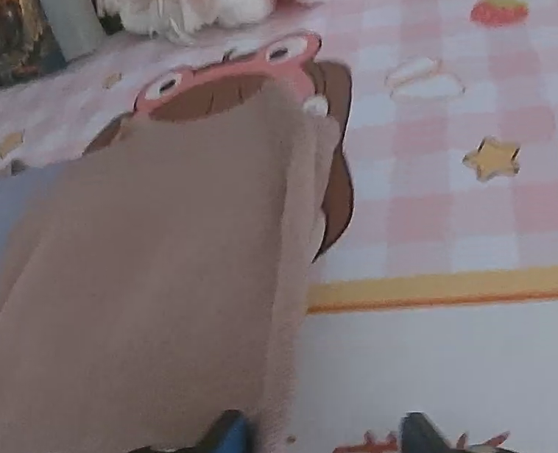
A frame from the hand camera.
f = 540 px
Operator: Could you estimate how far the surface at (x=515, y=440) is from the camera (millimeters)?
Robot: Around 152 millimeters.
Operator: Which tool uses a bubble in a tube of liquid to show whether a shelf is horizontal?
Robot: a spirit level
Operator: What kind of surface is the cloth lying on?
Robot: It is lying on a mat or tablecloth with a pink and white checked pattern and cartoon prints.
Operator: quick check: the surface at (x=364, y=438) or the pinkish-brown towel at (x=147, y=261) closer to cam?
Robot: The surface at (x=364, y=438).
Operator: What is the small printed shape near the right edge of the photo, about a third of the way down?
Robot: a yellow star
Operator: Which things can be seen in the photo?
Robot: pinkish-brown cloth, printed cartoon mat, pale flowers, gripper tips
